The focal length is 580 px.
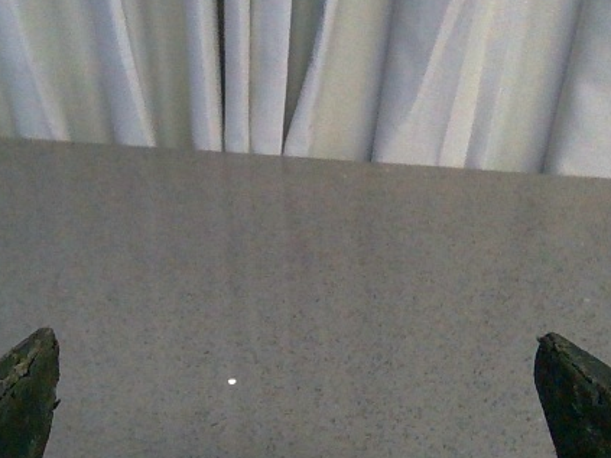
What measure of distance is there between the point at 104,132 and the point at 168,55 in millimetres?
143

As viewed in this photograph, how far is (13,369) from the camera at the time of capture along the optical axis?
0.266 feet

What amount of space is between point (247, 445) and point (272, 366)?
0.065 m

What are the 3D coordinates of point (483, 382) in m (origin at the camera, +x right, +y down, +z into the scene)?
(0.116, 0.101, 0.392)

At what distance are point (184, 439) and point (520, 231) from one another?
1.173ft

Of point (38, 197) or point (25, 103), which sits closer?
point (38, 197)

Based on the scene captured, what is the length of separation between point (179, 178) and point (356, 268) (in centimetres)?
24.1

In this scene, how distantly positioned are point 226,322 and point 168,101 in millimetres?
349

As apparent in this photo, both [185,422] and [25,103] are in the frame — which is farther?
[25,103]

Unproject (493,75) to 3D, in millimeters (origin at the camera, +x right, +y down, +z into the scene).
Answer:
(186, -153, 590)

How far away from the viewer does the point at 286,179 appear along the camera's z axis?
624 millimetres

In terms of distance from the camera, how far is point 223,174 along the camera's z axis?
636mm

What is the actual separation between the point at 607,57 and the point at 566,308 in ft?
0.829

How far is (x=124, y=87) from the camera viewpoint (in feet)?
2.143

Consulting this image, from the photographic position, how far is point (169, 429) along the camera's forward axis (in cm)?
35.0

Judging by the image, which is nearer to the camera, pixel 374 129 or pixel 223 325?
pixel 223 325

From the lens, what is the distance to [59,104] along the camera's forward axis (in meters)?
0.703

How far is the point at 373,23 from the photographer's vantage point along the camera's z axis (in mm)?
586

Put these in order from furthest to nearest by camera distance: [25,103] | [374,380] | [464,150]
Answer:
[25,103]
[464,150]
[374,380]

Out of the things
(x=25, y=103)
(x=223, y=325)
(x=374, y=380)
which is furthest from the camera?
(x=25, y=103)

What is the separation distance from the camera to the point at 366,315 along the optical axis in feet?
1.459

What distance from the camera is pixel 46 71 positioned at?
672 mm

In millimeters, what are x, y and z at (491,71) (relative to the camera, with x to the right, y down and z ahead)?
(184, -157, 587)
